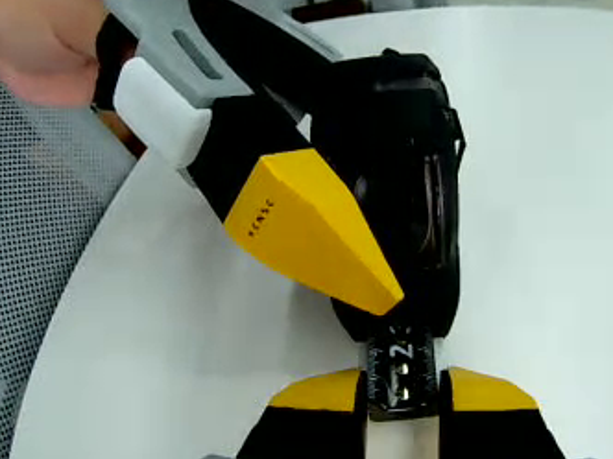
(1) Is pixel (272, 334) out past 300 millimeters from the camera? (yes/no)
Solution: no
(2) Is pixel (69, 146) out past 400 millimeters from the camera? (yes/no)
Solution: no
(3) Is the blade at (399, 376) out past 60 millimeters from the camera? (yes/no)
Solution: yes
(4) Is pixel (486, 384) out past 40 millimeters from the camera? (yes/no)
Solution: yes
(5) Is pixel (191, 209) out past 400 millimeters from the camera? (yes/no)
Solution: no
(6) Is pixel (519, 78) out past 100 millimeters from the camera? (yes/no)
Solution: yes
